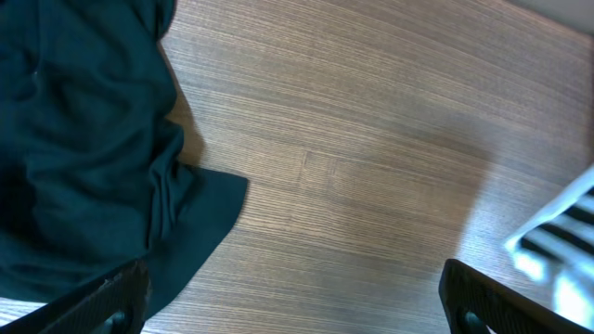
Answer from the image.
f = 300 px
Question: How far to the left or right of where the gripper is pointing is the black garment @ [106, 204] (cm)? No need to be exact. Leave out the unit. Positive means left.
Answer: 16

Question: how far do I still have to push forward to be even with the black garment @ [106, 204]
(Unit: cm) No need to be exact. Leave out the unit.
Answer: 14

